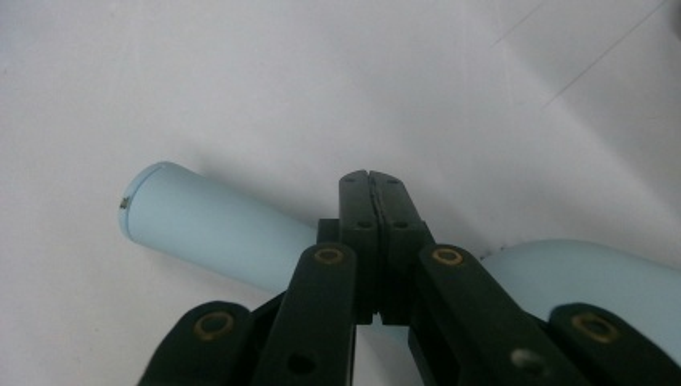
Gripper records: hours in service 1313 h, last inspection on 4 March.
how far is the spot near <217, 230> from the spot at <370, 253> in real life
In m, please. That's roughly 0.068 m.
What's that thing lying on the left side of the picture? It is a smooth, pale blue, rounded tube that looks like a handle.
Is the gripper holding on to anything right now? Nothing that can be seen
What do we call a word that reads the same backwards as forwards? It is called a palindrome.
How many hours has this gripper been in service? 1313 h
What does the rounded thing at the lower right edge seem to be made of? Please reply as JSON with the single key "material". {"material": "plastic"}
